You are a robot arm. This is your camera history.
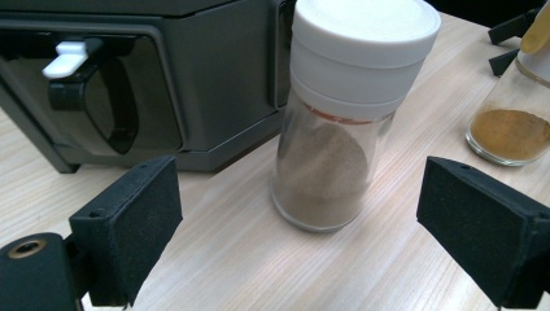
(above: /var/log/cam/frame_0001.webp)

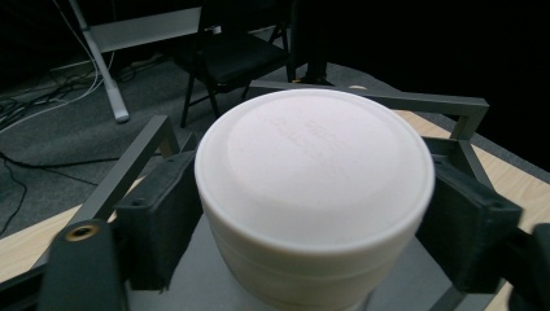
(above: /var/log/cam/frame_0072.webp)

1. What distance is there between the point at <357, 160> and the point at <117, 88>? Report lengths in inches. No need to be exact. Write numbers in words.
Ninety-six inches
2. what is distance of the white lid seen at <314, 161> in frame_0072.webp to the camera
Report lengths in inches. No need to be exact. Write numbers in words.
Three inches
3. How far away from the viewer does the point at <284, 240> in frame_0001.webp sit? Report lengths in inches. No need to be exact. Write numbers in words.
Seven inches
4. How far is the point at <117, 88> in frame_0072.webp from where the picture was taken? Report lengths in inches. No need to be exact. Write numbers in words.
Eighty-four inches
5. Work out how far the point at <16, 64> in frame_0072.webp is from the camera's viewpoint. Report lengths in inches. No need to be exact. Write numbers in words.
Seventy-seven inches
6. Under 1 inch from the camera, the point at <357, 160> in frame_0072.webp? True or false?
False
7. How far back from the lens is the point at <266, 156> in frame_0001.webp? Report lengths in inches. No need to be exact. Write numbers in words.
Nine inches
